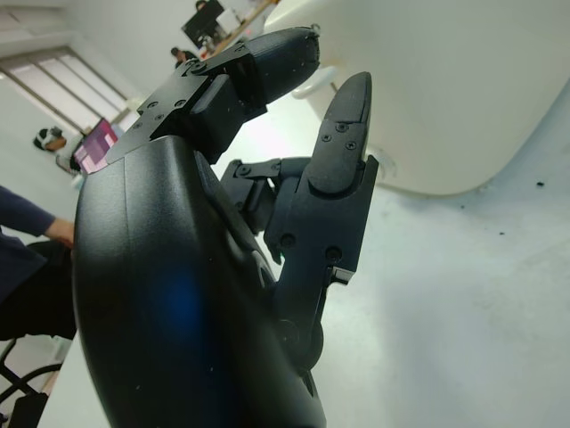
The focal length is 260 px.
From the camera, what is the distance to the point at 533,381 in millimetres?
106

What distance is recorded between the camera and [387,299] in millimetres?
164

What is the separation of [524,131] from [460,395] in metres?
0.151

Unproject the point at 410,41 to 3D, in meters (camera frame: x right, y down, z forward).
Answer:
(0.062, -0.077, 0.123)

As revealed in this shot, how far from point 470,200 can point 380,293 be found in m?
0.084

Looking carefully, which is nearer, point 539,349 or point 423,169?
point 539,349

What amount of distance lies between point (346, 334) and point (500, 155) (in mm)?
144

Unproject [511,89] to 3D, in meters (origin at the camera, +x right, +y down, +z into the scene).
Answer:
(0.125, -0.063, 0.139)

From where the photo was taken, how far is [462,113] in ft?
0.463

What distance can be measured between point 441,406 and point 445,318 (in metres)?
0.041

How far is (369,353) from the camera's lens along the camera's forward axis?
152mm

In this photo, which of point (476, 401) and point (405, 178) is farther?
point (405, 178)

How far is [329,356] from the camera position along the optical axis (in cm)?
16.5

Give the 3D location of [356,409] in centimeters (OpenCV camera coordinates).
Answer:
(4.1, 10.7, 13.9)

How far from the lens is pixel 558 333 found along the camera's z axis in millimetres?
110

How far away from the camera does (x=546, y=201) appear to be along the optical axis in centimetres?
14.4

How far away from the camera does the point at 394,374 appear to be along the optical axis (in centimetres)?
13.9

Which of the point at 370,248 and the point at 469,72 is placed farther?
the point at 370,248

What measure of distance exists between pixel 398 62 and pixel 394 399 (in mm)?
168

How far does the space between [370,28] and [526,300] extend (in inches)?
5.85

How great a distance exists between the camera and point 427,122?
5.73 inches
